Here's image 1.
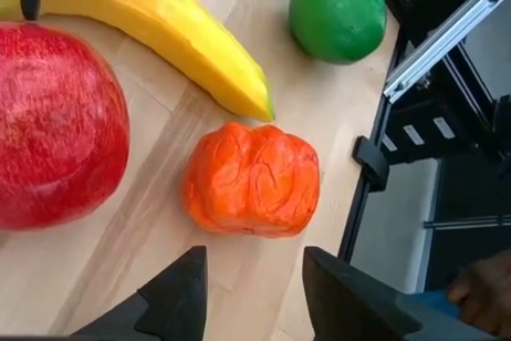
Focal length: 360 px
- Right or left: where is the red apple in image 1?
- Left.
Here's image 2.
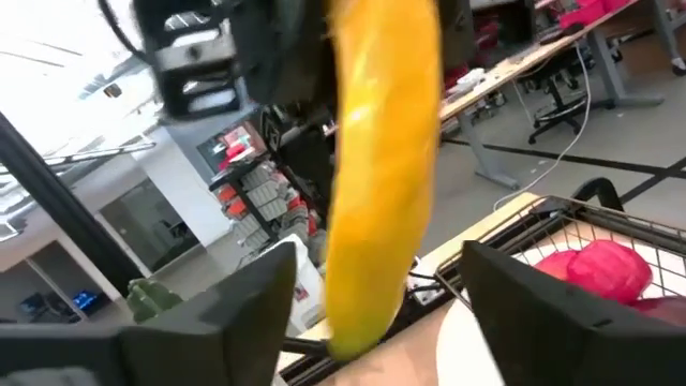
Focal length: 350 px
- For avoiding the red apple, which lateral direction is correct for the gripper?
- Left.
